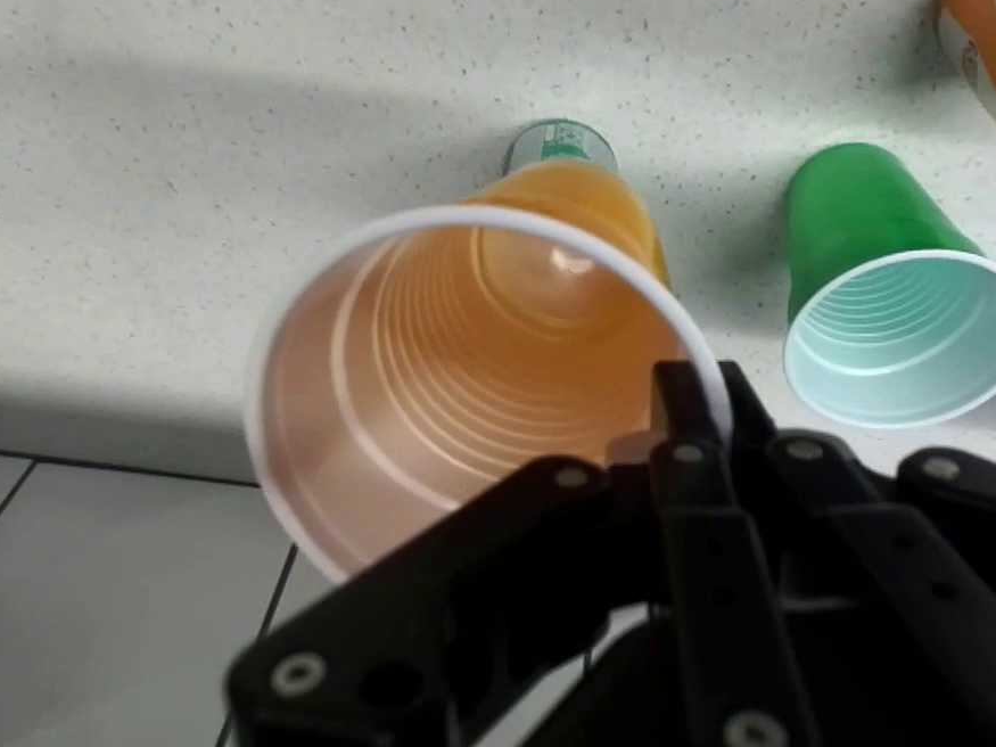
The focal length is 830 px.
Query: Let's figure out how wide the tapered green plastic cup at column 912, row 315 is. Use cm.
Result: about 11.4 centimeters
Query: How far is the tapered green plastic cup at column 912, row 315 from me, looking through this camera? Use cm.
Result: about 36.2 centimeters
